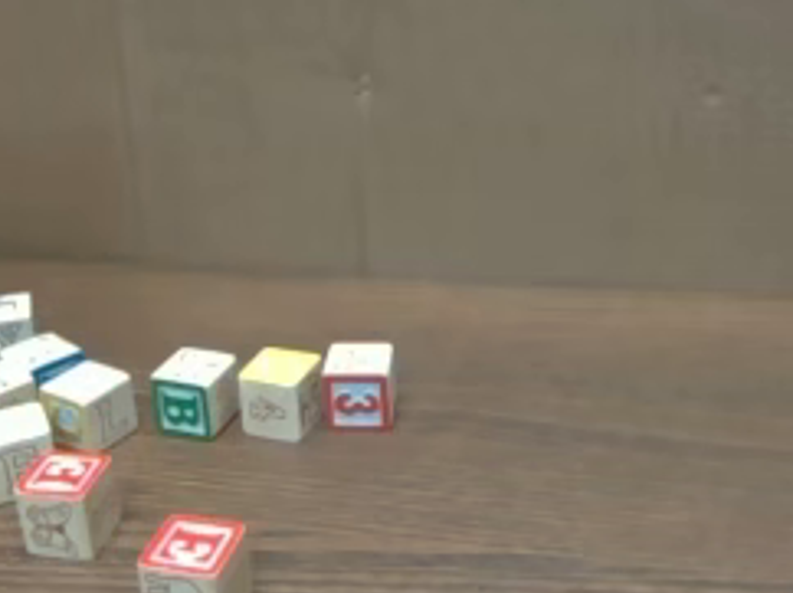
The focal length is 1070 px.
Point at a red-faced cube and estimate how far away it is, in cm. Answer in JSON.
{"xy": [362, 362], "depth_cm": 49.0}
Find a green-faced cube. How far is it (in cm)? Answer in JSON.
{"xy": [194, 378], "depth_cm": 48.6}
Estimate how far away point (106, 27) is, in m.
0.629
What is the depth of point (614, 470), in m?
0.455
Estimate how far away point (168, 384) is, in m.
0.488
